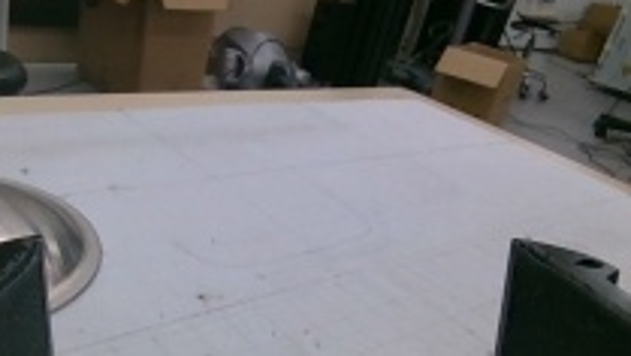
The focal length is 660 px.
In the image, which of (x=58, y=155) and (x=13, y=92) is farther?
(x=13, y=92)

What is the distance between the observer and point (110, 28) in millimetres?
2438

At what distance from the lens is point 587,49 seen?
5.068 meters

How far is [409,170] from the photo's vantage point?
561mm

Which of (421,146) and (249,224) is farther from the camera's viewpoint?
(421,146)

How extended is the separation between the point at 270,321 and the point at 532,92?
4.405m

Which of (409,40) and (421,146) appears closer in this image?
(421,146)

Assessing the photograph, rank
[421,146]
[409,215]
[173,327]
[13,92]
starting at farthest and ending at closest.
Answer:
[13,92], [421,146], [409,215], [173,327]

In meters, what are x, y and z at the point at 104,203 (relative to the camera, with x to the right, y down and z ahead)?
(-0.124, 0.015, 0.372)

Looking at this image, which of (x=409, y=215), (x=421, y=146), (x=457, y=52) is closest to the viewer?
(x=409, y=215)

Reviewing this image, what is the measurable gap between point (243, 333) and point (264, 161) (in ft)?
0.725

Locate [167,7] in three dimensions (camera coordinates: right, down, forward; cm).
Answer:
(-49.8, -56.7, 220.2)

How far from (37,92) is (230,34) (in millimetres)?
829

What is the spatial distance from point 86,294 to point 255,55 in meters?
2.476

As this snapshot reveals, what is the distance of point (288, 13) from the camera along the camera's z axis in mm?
3398

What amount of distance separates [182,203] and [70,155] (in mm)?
89

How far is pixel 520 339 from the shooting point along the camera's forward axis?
0.102 m

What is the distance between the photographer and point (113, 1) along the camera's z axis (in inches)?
94.03

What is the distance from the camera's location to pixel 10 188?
0.350m

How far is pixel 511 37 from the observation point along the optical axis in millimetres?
4658

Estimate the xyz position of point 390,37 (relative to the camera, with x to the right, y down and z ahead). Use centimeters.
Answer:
(16.9, -32.8, 164.1)

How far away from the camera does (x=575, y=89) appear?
5.036m

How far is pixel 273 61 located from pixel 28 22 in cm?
100.0
